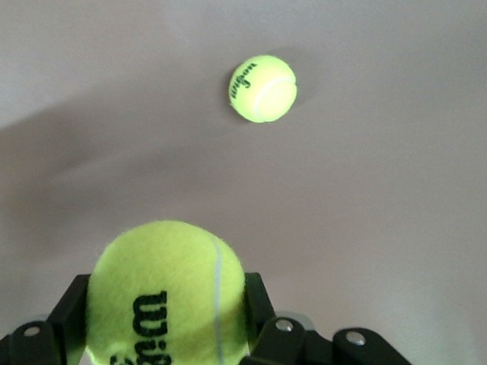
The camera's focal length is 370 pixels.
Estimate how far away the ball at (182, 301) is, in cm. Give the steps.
Physical size ≈ 5.7 cm
Opposite edges: (87, 301), (243, 301)
Size in pixels = 243 − 87 = 156 px
Depth = focal length × physical size ÷ size in pixels = 370 × 5.7 ÷ 156 = 13.5 cm
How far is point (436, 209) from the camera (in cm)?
44.7
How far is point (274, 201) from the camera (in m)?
0.46
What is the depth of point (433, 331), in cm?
50.8
